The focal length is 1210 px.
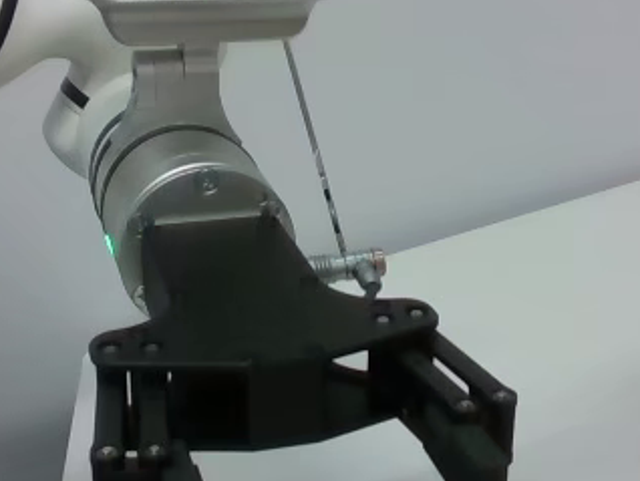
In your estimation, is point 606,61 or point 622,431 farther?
point 606,61

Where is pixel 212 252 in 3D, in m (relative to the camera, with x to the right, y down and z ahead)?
(-0.034, 0.004, 0.386)

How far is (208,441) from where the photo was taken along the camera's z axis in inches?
12.72

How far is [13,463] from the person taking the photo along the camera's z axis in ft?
2.814

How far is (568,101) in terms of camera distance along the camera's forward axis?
0.842m

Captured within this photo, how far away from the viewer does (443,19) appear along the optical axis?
825 millimetres

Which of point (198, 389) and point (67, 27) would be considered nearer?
point (198, 389)

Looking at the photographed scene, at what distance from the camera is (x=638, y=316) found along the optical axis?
61.7cm

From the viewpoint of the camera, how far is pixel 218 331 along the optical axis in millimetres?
333

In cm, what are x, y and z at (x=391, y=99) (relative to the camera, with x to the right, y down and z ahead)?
(4.9, -9.6, 83.4)

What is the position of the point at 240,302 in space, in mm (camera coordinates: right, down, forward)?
(-23, 18, 350)

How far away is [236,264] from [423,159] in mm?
483

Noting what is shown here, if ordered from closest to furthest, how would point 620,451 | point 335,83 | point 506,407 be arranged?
point 506,407 < point 620,451 < point 335,83

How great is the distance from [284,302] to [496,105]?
1.705 ft

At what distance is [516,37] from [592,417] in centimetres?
37.1

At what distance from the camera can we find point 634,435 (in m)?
0.505

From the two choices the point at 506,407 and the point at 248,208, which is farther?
the point at 248,208

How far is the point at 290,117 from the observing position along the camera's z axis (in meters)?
0.831

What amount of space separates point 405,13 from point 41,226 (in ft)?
0.931

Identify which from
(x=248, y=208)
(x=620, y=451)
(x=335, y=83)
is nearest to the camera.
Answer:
(x=248, y=208)

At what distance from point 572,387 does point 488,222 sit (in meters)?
0.305

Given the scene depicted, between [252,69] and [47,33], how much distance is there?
1.017ft

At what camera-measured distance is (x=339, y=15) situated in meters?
0.820
